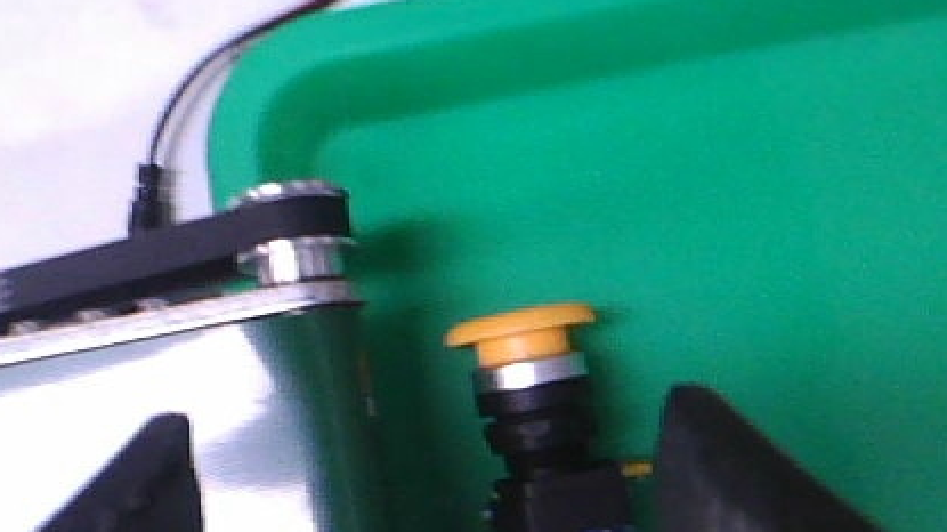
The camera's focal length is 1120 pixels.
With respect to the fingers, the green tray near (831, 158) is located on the right.
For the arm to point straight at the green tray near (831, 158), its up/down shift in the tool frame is 1.2 inches down.
